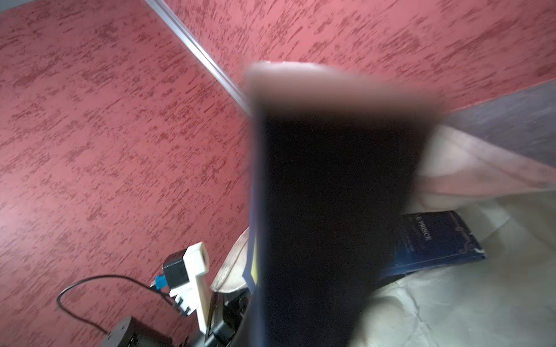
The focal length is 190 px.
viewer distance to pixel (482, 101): 44 centimetres.
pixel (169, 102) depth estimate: 69 centimetres.
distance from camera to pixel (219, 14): 62 centimetres.
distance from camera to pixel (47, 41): 54 centimetres.
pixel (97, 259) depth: 53 centimetres.
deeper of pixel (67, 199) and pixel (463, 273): Pixel (67, 199).
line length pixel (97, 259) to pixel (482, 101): 103 centimetres.
